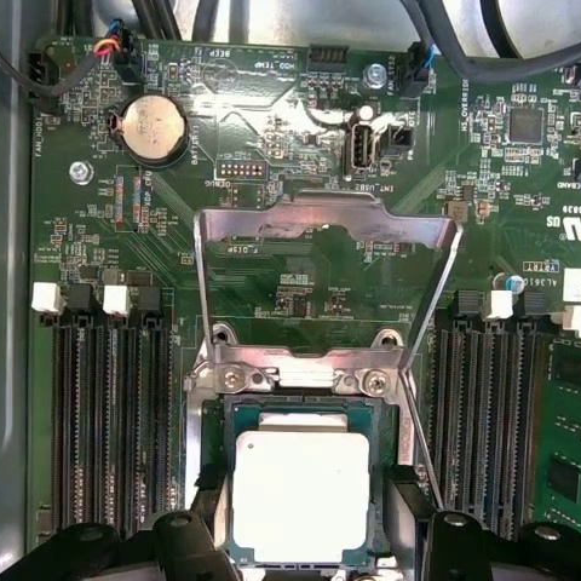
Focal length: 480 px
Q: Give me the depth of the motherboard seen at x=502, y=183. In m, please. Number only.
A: 0.16
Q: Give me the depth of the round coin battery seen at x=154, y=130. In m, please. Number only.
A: 0.15
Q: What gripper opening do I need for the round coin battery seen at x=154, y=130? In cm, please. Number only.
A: 2
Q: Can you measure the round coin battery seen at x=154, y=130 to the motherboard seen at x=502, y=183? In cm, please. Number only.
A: 12
